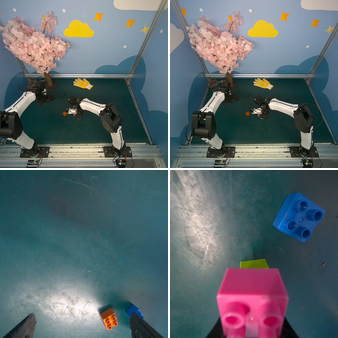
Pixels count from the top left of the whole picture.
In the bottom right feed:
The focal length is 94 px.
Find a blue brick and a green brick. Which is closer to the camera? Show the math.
Blue brick: pixel (299, 216), depth ≈ 8.4 cm
Green brick: pixel (254, 263), depth ≈ 11.2 cm
Compare the depths: 8.4 < 11.2
Answer: blue brick
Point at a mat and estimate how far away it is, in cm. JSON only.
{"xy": [173, 271], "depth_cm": 11.8}
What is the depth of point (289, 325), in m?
0.06
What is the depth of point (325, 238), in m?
0.11
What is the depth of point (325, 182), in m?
0.09
